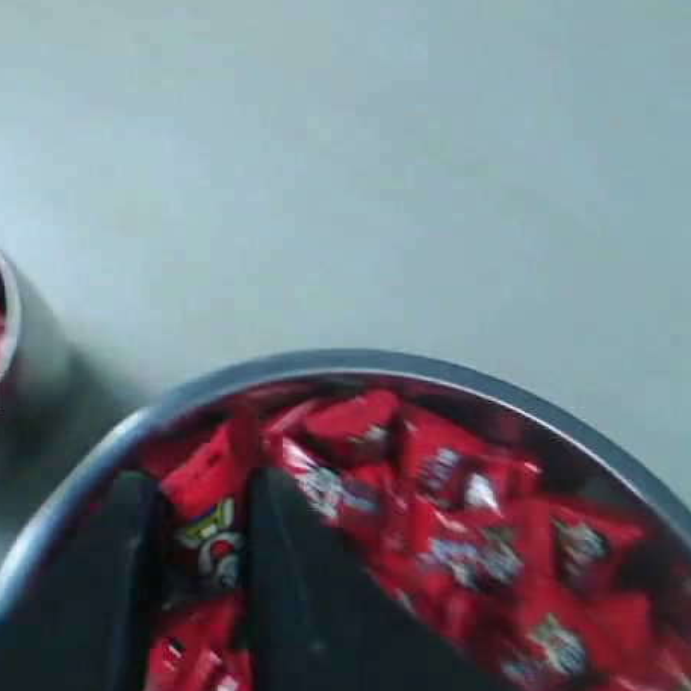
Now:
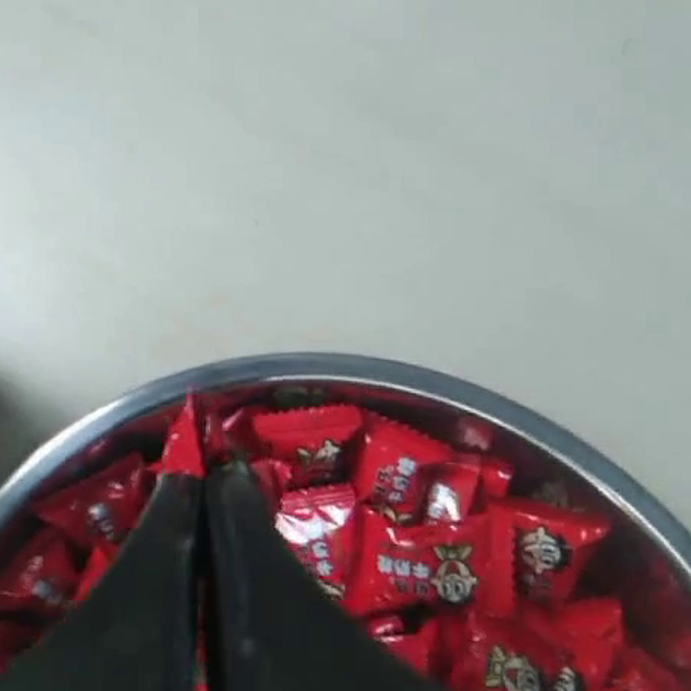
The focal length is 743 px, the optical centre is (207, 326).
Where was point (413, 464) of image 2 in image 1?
[452, 455]
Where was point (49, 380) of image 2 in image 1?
[131, 364]
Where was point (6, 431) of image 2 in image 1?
[96, 402]
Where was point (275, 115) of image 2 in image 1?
[342, 153]
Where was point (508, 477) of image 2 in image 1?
[540, 471]
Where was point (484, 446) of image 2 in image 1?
[516, 441]
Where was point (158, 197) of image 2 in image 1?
[235, 214]
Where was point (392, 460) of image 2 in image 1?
[433, 450]
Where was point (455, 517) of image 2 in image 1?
[492, 505]
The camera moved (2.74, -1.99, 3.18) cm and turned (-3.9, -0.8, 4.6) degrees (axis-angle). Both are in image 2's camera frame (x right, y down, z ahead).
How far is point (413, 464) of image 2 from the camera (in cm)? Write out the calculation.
In image 1: (452, 455)
Lens distortion: small
With the camera's turn undone = (452, 455) rotated by (3.9, 0.8, -4.6) degrees = (469, 384)
Shift in y = 384 - 464 = -80 px
Pixels from centre = 384 - 326 = 58 px
Depth = (focal length × move down - pixels from centre × move ahead) / shift = (743 × (-1.99) - 58 × 3.18) / (-80) = (-1478.57 - 184.44) / (-80) = -1663.01 / (-80) = 20.8 cm
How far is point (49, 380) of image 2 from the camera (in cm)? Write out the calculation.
In image 1: (131, 364)
Lens distortion: small
With the camera's turn undone = (131, 364) rotated by (3.9, 0.8, -4.6) degrees = (143, 319)
Shift in x = 143 - 49 = 94 px
Pixels from centre = 143 - 207 = -64 px
Depth = (focal length × move right - pixels from centre × move ahead) / shift = (743 × 2.74 - (-64) × 3.18) / 94 = (2035.82 - (-203.52)) / 94 = 2239.34 / 94 = 23.8 cm
